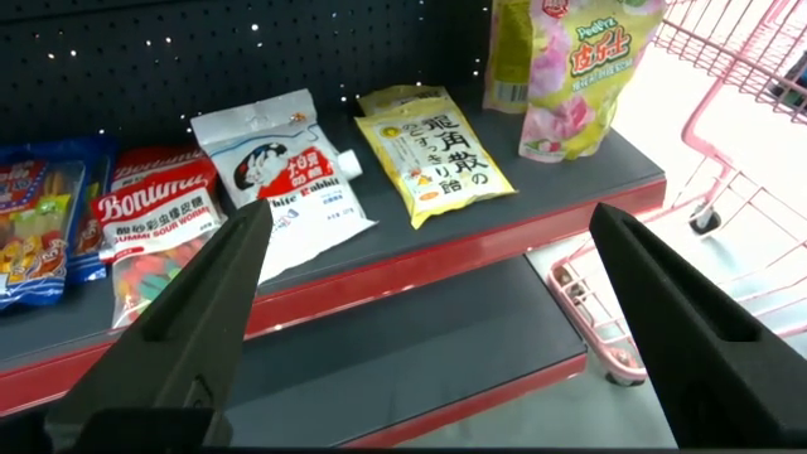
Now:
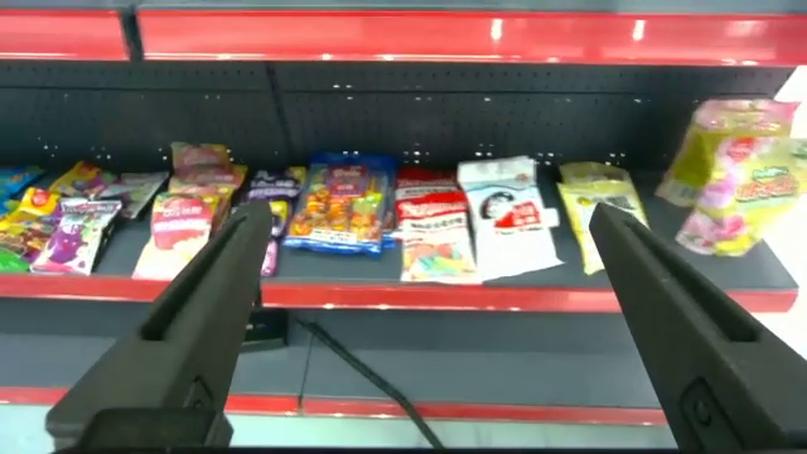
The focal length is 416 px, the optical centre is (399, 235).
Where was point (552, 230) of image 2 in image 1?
[355, 181]
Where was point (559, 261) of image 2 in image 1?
[369, 222]
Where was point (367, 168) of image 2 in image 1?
[45, 162]
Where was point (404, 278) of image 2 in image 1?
[118, 322]
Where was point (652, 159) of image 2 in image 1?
[467, 68]
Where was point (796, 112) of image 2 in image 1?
out of view
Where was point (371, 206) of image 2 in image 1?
[49, 219]
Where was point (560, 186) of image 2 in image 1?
[359, 120]
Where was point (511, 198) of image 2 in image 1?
[282, 150]
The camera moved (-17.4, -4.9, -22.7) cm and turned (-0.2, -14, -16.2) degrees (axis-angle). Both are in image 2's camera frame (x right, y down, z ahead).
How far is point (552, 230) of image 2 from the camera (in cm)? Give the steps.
Match in image 1: (355, 181)
Lens distortion: small
With the camera's turn undone = (355, 181) rotated by (0.2, 14, 16.2) degrees = (473, 183)
Disparity in x = 473 − 552 = -79 px
Pixels from centre = 473 − 399 = 74 px
Depth = (focal length × move right − pixels from centre × move ahead) / disparity = (416 × (-17.4) − 74 × (-22.7)) / (-79) = (-7238.4 − (-1679.8)) / (-79) = -5558.6 / (-79) = 70.4 cm
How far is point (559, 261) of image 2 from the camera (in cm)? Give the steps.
Match in image 1: (369, 222)
Lens distortion: small
With the camera's turn undone = (369, 222) rotated by (0.2, 14, 16.2) degrees = (475, 227)
Disparity in x = 475 − 559 = -84 px
Pixels from centre = 475 − 399 = 76 px
Depth = (focal length × move right − pixels from centre × move ahead) / disparity = (416 × (-17.4) − 76 × (-22.7)) / (-84) = (-7238.4 − (-1725.2)) / (-84) = -5513.2 / (-84) = 65.6 cm
